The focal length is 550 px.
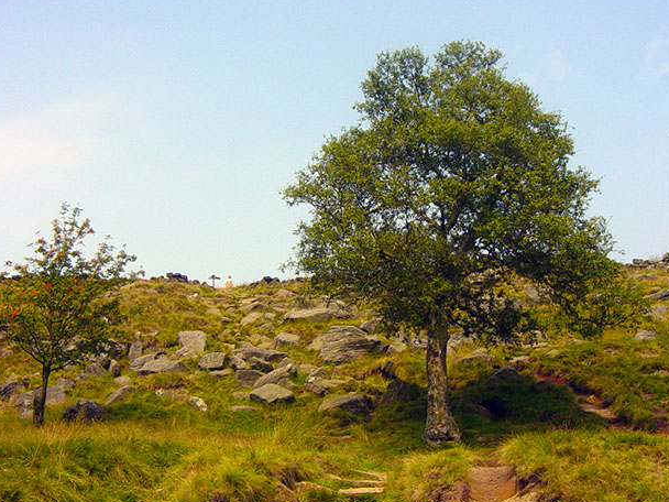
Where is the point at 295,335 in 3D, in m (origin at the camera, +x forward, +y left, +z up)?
(41.16, 2.90, -6.27)

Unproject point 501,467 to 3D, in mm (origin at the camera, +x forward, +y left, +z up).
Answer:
(16830, -5125, -6635)

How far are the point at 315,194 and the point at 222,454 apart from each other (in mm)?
12930

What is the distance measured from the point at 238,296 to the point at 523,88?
129 feet

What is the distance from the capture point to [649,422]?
22.4 m

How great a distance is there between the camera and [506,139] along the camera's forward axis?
2467cm

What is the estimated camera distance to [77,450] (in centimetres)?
1638

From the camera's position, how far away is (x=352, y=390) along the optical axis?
3085 centimetres

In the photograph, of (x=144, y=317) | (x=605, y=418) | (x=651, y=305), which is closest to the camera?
(x=605, y=418)

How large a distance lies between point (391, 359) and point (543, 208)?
14.1m

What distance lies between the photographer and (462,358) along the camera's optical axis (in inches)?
1295

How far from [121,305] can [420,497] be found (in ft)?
125

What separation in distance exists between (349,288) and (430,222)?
15.9 ft

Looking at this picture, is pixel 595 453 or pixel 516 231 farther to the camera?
pixel 516 231

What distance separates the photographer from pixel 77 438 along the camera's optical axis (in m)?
16.9

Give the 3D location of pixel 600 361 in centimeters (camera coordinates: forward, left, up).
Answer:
(2883, -1408, -585)

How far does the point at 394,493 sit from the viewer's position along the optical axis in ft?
49.1

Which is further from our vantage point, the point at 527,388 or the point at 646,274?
the point at 646,274

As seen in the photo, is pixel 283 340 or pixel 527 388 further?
pixel 283 340

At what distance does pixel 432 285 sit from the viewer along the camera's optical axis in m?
22.8

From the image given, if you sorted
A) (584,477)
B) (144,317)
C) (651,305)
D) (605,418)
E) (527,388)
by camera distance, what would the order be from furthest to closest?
(144,317) > (651,305) > (527,388) > (605,418) > (584,477)

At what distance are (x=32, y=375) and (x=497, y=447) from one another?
27712mm

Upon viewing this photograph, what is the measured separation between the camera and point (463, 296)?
25.3m
